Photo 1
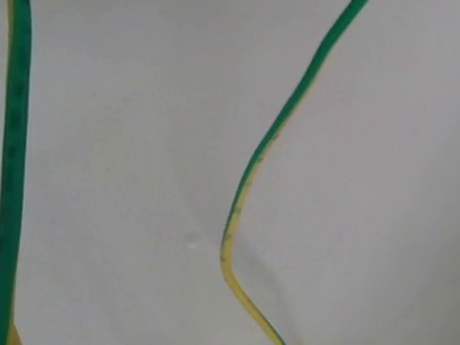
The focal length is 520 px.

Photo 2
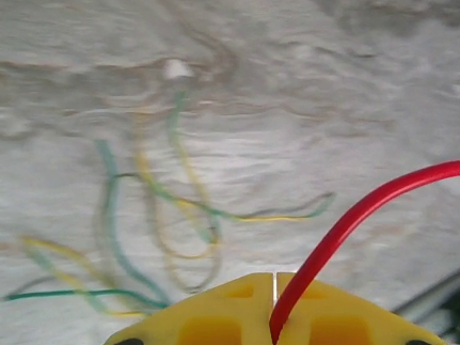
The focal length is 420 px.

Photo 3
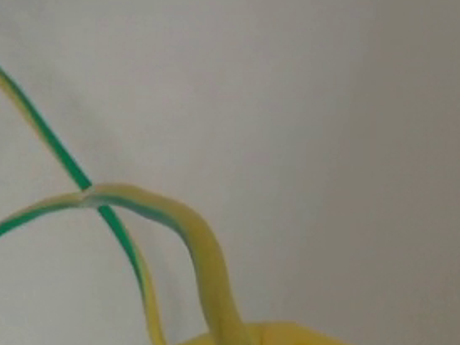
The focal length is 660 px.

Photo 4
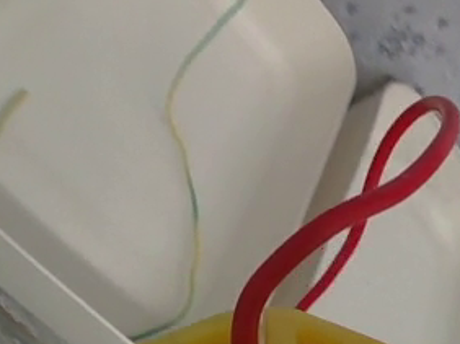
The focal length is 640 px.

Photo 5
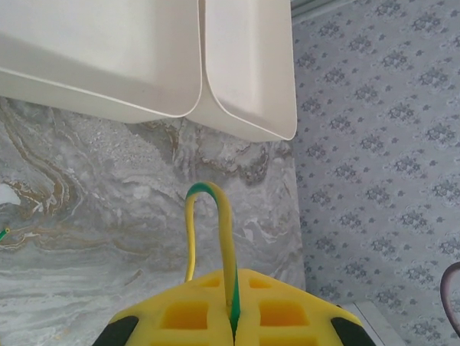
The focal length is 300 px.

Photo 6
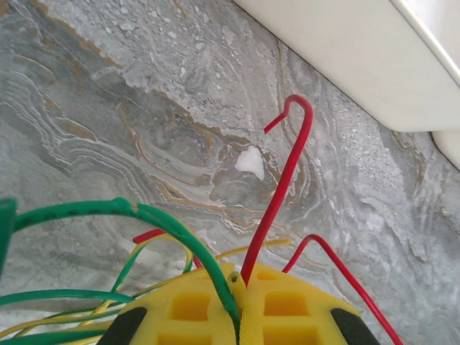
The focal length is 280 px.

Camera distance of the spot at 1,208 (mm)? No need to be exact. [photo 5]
approximately 229 mm
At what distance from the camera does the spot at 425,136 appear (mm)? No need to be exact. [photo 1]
approximately 190 mm
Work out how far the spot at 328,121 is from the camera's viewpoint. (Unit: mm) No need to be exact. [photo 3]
approximately 164 mm
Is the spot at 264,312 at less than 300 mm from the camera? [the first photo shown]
yep
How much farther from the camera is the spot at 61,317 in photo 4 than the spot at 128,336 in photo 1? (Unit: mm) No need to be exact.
192 mm
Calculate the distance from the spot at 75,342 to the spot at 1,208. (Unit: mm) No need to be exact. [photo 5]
approximately 134 mm
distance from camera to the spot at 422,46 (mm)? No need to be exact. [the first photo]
approximately 187 mm
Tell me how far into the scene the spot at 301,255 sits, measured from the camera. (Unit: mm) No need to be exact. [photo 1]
approximately 182 mm
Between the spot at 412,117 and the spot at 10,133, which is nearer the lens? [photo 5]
the spot at 10,133
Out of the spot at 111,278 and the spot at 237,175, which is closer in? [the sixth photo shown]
the spot at 111,278
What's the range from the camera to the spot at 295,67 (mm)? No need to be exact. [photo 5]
approximately 780 mm
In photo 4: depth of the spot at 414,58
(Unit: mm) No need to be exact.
approximately 625 mm
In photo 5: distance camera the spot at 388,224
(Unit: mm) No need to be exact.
approximately 662 mm
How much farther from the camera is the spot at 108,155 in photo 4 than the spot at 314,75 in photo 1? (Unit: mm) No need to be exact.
281 mm
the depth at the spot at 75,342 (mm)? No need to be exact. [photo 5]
approximately 264 mm
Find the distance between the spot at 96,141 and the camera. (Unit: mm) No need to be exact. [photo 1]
approximately 164 mm
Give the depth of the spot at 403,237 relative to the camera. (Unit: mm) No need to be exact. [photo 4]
approximately 688 mm
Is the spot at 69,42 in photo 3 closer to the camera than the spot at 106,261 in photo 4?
yep
